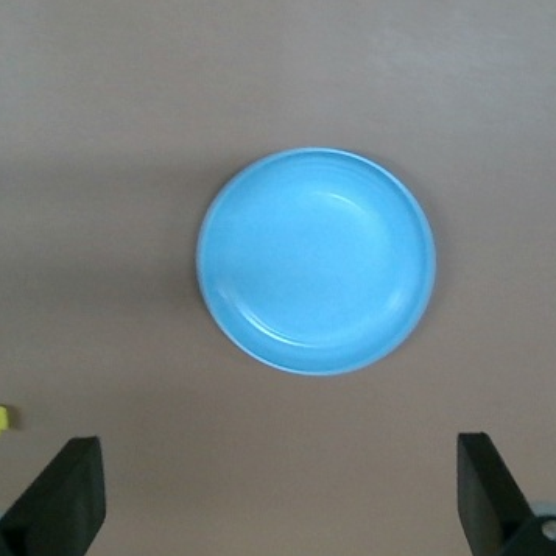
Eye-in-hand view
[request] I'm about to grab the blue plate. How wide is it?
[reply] approximately 20.0cm
